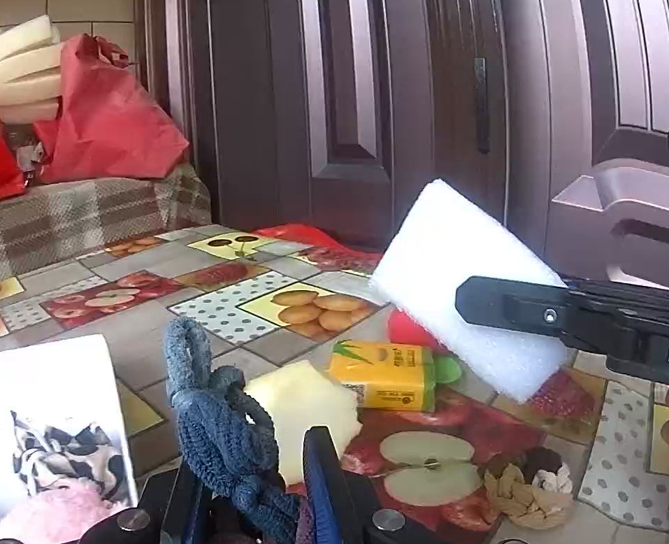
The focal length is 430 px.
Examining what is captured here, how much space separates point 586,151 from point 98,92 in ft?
2.90

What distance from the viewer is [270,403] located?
195 mm

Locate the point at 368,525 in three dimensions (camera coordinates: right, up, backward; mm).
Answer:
(8, -49, -74)

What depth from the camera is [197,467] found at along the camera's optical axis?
3.24 inches

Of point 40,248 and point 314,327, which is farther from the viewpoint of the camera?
point 40,248

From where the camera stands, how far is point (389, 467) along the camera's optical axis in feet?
0.75

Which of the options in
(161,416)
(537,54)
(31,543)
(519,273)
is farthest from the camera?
(537,54)

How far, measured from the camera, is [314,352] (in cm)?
36.4

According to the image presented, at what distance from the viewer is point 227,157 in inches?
36.76

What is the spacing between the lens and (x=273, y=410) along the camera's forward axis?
0.20 metres

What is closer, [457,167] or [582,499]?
[582,499]

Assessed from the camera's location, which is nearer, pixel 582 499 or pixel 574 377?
pixel 582 499

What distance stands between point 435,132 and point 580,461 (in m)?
0.52

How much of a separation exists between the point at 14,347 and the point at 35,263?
0.40 metres

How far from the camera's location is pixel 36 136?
0.75m

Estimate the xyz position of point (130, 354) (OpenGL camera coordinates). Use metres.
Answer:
(-0.178, -0.069, -0.343)

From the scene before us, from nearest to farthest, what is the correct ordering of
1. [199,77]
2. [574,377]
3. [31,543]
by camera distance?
1. [31,543]
2. [574,377]
3. [199,77]

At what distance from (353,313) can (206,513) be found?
1.190 feet

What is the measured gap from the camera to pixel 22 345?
1.122 ft

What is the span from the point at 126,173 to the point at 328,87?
470 millimetres

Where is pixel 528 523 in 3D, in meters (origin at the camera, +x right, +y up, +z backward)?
(0.105, -0.120, -0.176)

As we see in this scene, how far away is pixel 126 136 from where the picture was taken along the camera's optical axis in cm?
73.5

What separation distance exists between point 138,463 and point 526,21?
81.3cm
